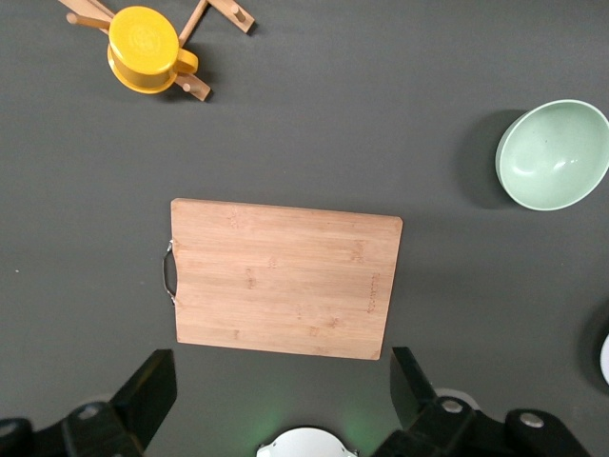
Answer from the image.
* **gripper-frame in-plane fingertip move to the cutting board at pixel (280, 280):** 3.1 centimetres left, 4.4 centimetres down
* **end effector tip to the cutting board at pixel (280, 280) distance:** 39.4 centimetres
